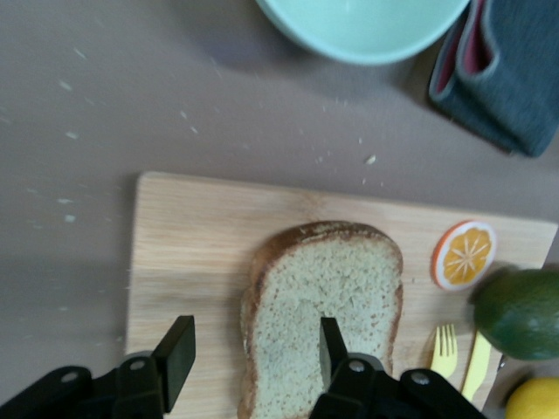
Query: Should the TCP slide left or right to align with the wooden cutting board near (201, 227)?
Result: left
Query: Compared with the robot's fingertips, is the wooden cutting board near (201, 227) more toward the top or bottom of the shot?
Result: top
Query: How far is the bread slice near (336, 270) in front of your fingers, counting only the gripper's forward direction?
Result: 4.7 centimetres
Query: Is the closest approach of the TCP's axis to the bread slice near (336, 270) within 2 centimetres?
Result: no
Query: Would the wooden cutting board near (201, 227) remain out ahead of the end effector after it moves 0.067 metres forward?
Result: no
